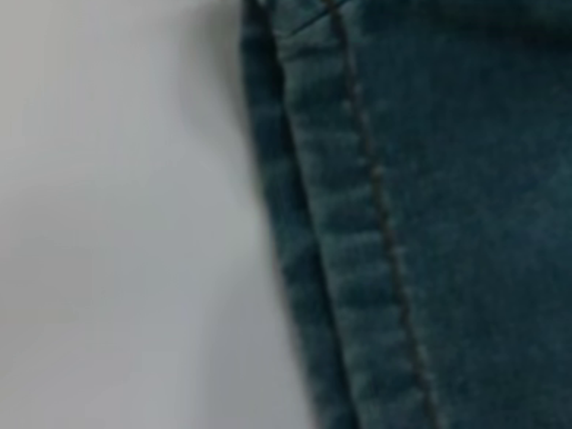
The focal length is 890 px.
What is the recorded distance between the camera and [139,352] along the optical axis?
156mm

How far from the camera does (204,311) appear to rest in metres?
0.158

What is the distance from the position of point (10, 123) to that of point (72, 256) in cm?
2.9

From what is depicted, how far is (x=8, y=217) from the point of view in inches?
6.39

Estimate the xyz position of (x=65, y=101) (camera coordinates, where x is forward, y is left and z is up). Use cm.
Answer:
(16.8, 4.2, 2.1)

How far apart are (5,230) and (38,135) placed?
1.9cm

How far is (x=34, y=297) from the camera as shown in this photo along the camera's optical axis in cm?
15.8

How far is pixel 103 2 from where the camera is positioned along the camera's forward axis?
0.568 ft

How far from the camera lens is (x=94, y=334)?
6.17 inches

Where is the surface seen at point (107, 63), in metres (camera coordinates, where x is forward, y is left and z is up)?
(0.170, 0.034, 0.029)

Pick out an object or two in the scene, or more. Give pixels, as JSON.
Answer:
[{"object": "straight stitched hem", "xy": [353, 280]}]

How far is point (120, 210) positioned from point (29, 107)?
0.027m

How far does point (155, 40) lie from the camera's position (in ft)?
0.560

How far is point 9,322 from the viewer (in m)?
0.157

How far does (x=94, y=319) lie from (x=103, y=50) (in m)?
0.052
